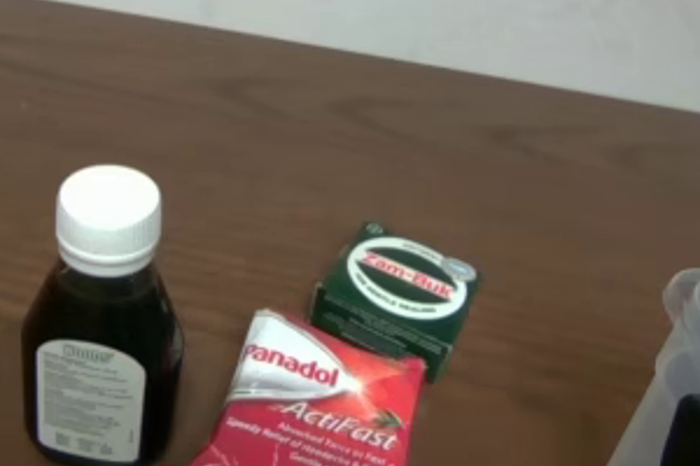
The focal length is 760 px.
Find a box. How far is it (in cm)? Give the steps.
Location: (393, 297)
Endpoints: (331, 266), (460, 327)
Size in the image = √((460 − 331)² + (327 − 266)²) = 143 px
Actual size ≈ 6.2 cm
Depth = focal length × actual size / size in the image = 760 × 6.2 / 143 = 33.0 cm
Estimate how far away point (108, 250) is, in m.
0.215
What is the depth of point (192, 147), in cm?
45.7
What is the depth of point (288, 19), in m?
0.603
